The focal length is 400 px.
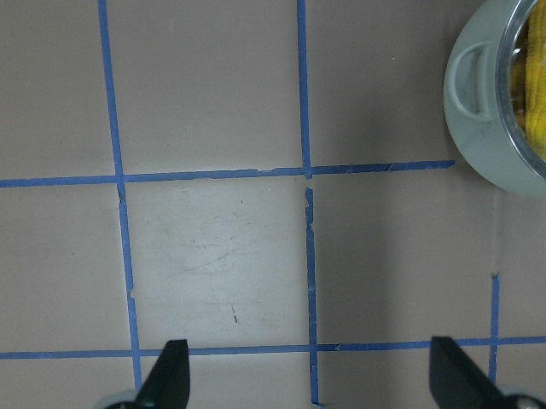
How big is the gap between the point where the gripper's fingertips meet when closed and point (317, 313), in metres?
0.375

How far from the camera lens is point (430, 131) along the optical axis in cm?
48.7

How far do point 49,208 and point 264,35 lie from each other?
349 mm

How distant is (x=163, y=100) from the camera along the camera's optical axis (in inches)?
19.17

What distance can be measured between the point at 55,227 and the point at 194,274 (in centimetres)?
18.9

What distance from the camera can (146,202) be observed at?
505 millimetres

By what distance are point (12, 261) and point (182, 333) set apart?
24.4 cm

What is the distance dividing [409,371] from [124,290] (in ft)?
1.295

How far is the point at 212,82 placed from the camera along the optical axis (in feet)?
1.584

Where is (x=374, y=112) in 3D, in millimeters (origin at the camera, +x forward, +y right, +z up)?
(485, 122, 114)

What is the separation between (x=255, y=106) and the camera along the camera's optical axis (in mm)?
486

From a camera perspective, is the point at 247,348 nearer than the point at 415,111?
No

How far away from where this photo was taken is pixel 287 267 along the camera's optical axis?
0.514 meters

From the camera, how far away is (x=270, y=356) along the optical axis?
1.748 ft

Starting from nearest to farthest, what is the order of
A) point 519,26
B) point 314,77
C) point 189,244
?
point 519,26
point 314,77
point 189,244

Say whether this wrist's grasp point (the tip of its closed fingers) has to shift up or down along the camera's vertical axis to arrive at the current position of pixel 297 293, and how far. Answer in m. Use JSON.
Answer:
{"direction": "down", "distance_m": 0.057}

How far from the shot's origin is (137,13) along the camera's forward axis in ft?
1.551

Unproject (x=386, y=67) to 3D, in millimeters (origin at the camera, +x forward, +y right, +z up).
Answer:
(477, 134, 167)

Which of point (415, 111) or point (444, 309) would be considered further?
point (444, 309)

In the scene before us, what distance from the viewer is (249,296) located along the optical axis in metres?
0.521

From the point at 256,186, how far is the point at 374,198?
151mm

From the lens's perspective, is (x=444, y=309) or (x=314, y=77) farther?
(x=444, y=309)

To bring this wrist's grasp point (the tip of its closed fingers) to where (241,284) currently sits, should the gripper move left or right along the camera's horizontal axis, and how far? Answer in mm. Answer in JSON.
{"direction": "left", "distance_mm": 57}

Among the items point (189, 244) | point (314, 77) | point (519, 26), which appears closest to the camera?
point (519, 26)

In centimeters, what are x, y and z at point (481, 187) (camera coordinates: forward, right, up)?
(49.6, 25.9, 2.4)

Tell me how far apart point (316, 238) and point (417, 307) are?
0.162 m

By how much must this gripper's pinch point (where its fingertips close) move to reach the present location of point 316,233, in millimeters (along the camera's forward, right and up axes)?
(347, 41, 22)
